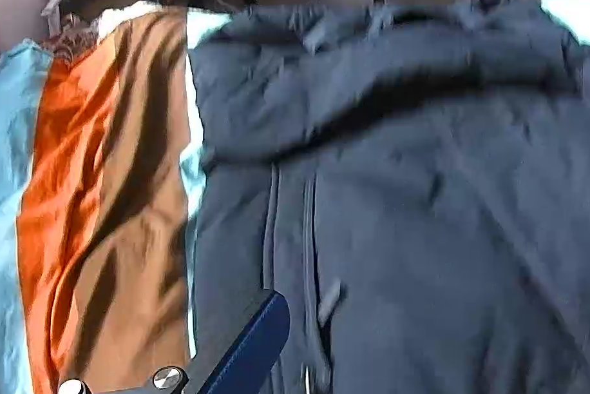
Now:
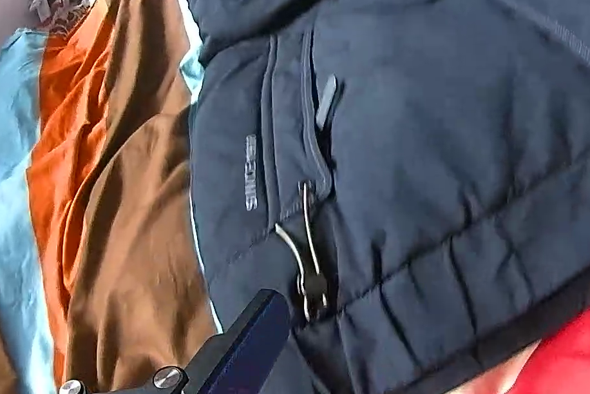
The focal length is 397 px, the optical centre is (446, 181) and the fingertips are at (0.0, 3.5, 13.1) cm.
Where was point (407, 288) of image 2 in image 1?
out of view
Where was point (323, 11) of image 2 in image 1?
[326, 165]
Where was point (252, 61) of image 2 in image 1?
[253, 197]
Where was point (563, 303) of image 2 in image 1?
out of view
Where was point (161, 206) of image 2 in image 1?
[161, 330]
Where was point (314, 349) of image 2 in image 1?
out of view
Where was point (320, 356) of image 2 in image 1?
out of view
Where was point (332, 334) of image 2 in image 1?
out of view
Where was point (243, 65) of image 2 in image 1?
[245, 201]
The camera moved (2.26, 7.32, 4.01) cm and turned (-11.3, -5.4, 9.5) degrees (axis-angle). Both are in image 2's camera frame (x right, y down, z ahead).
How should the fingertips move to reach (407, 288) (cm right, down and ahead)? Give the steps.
In image 1: out of view, so can't triangulate
Depth by eye ≈ 14.1 cm
Right of the camera = (x − centre x) × depth / focal length = (407 − 446) × 14.1 / 397 = -1.4 cm
Down from the camera = (y − centre y) × depth / focal length = (288 − 181) × 14.1 / 397 = 3.8 cm
Offset = (right, down, depth) − fingertips = (-1.4, 3.8, 14.1) − (0.0, 3.5, 13.1) = (-1.4, 0.3, 1.0) cm
Between the fingers? maybe
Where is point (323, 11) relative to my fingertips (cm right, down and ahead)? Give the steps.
In image 1: (326, 165)
Lens distortion: too large to triangulate
Depth by eye ≈ 26.4 cm
Right of the camera ≈ -9.1 cm
Down from the camera ≈ -12.5 cm
Offset = (right, down, depth) − fingertips = (-9.1, -12.5, 26.4) − (0.0, 3.5, 13.1) = (-9.1, -16.0, 13.3) cm
Between the fingers? no
